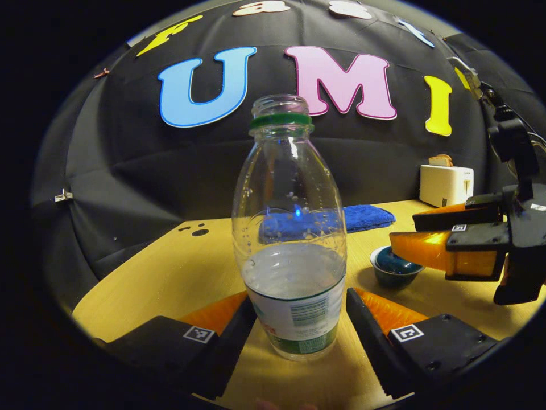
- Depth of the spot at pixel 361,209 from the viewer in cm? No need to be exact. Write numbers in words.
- Forty-five centimetres.
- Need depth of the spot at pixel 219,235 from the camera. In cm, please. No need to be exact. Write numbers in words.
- Forty-seven centimetres.
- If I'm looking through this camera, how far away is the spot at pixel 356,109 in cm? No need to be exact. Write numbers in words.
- Forty-one centimetres.
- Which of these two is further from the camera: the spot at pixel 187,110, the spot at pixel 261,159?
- The spot at pixel 187,110.
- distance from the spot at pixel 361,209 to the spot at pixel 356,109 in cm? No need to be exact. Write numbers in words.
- Thirty-three centimetres.
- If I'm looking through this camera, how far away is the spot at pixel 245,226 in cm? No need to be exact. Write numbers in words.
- Nine centimetres.
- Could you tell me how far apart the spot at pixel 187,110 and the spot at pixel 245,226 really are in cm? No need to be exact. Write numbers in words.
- Fifty centimetres.
